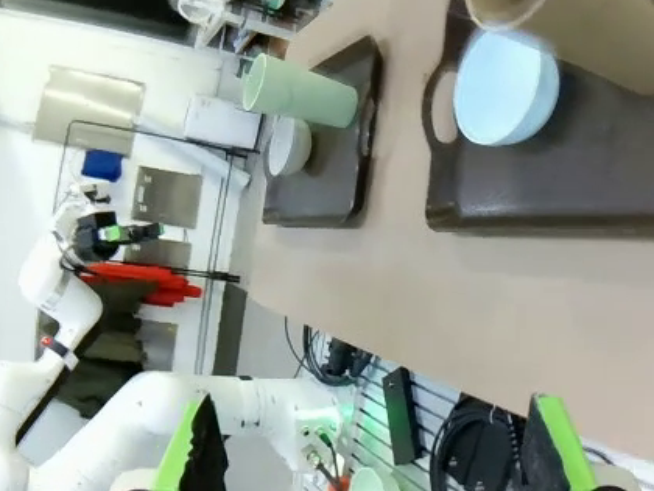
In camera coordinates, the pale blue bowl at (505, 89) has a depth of 0.46 m.
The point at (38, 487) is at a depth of 0.86 m.
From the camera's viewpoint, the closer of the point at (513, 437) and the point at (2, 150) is the point at (513, 437).
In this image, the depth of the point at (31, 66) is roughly 3.85 m.
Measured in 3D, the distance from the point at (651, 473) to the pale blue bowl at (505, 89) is 0.39 m.
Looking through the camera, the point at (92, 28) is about 4.01 m away.
